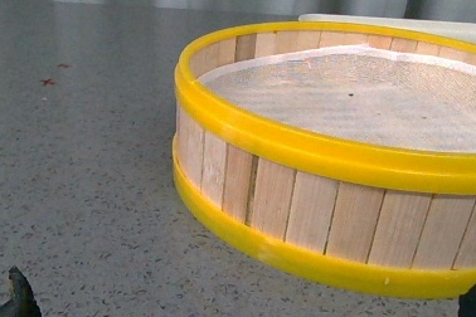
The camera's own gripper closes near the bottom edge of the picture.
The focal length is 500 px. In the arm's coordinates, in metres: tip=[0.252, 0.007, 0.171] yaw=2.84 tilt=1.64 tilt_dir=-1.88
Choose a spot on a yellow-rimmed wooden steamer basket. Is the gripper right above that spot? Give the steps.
Yellow-rimmed wooden steamer basket: at (346, 214)
Where the gripper would land: below the image
Offset right in the image ≈ 0.051 m
Offset up in the image ≈ 0.098 m
Image right, in the arm's axes = (cos(yaw), sin(yaw)) = (cos(2.84), sin(2.84)) = (-0.955, 0.297)
Image up, in the arm's axes = (-sin(yaw), cos(yaw)) = (-0.297, -0.955)
Move = offset right × image right + offset up × image up = 0.051 × (-0.955, 0.297) + 0.098 × (-0.297, -0.955) = (-0.078, -0.078) m
New position = tip + move = (0.252, 0.007) + (-0.078, -0.078) = (0.174, -0.071) m
Distance to move = √((-0.078)² + (-0.078)²) = 0.110 m
Lined up (within 0.02 m)? 0.110 ≥ 0.02, so no
